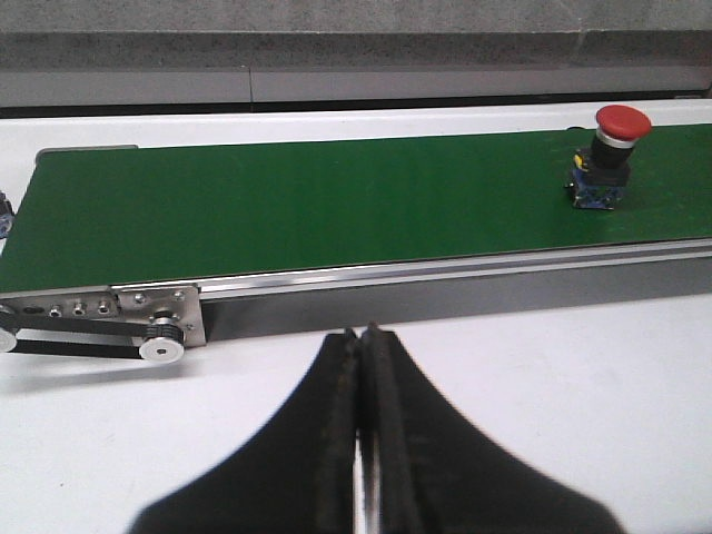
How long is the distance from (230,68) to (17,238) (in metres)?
0.299

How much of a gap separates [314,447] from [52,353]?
33.9cm

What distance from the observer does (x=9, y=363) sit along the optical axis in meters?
0.385

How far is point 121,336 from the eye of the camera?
1.198ft

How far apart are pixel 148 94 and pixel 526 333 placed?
0.465m

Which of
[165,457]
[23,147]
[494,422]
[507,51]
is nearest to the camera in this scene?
[165,457]

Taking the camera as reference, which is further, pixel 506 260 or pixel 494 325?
pixel 494 325

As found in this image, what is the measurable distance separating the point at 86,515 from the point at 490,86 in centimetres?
57.9

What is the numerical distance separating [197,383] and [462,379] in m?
0.189

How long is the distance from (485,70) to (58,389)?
1.752 feet

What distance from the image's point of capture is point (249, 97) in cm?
62.6

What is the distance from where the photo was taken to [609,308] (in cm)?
45.4

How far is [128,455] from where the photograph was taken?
0.345 meters

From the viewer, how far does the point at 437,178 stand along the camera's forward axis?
1.479 feet

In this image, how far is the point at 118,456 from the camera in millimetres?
344

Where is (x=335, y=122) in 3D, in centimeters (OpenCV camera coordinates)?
(-2.5, -13.7, 62.7)

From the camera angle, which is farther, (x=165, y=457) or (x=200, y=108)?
(x=200, y=108)

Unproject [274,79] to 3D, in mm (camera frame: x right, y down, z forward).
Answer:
(-92, -182, 612)

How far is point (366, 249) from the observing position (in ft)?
1.276

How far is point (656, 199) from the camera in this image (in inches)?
17.49

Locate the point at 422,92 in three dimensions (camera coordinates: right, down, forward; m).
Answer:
(0.078, -0.178, 0.653)

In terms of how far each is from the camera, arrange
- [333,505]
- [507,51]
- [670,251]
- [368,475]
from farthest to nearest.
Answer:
[507,51]
[670,251]
[368,475]
[333,505]

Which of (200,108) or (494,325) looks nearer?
(494,325)
